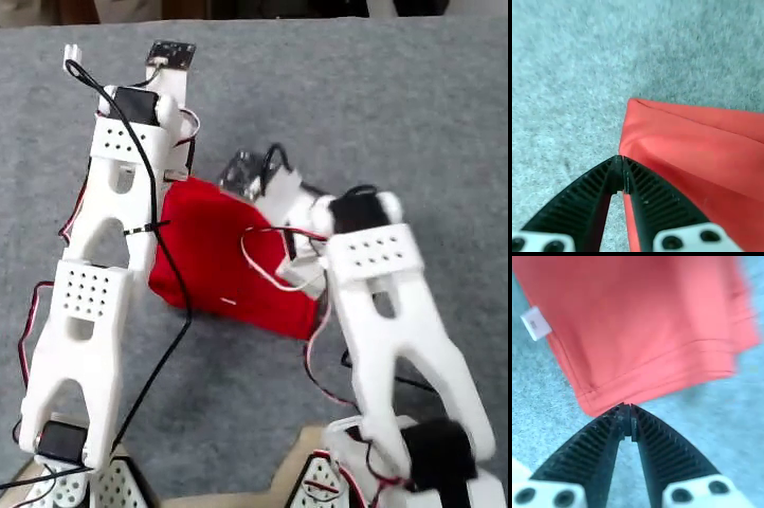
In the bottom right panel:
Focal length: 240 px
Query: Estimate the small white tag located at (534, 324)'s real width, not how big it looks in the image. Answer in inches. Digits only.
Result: 0.6
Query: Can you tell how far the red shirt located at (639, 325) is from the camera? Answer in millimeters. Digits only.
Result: 184
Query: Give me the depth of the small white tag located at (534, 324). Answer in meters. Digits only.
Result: 0.176
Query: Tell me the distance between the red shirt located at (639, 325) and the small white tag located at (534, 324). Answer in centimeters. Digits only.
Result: 7.7
